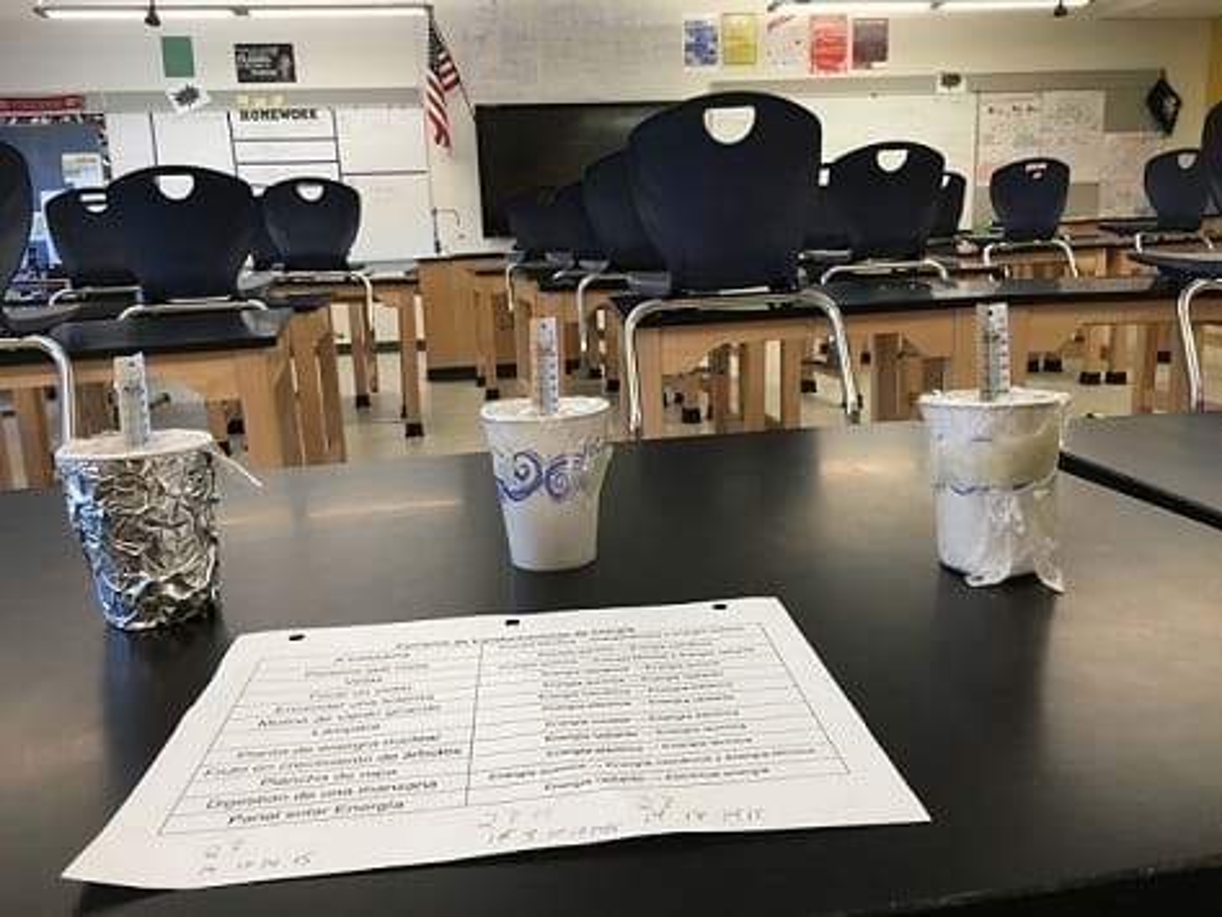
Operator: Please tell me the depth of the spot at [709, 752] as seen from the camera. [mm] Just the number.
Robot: 595
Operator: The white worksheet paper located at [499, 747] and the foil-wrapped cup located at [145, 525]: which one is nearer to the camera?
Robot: white worksheet paper
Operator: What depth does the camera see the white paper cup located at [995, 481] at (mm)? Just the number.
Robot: 733
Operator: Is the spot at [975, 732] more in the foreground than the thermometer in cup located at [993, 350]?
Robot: yes
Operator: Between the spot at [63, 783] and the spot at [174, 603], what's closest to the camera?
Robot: spot at [63, 783]
